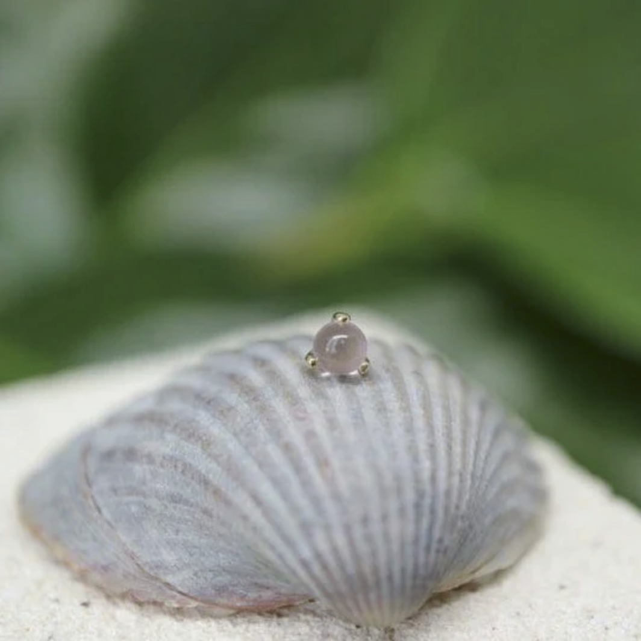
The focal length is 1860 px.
Longest visible extent of the seashell at <293, 487>? Roughly is fine.
Estimated 3 cm.
What depth would a depth sensor at the camera report for the earring at <340, 348>? Roughly is fine.
12 cm from the camera.
I want to know how far the seashell at <293, 487> is from the camera. Roughly is fine.
Somewhere near 11 cm.
